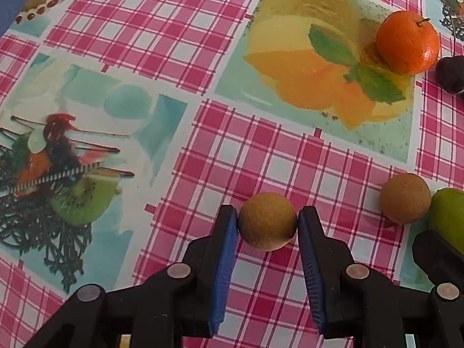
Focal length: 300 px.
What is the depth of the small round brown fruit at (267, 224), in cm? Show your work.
Physical size ≈ 2.5 cm
Edges: (267, 191), (267, 251)
Size in pixels = 251 − 191 = 60 px
Depth = focal length × physical size / size in pixels = 300 × 2.5 / 60 = 12.5 cm
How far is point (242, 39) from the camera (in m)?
0.168
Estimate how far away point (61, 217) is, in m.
0.119
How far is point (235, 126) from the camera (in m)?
0.149
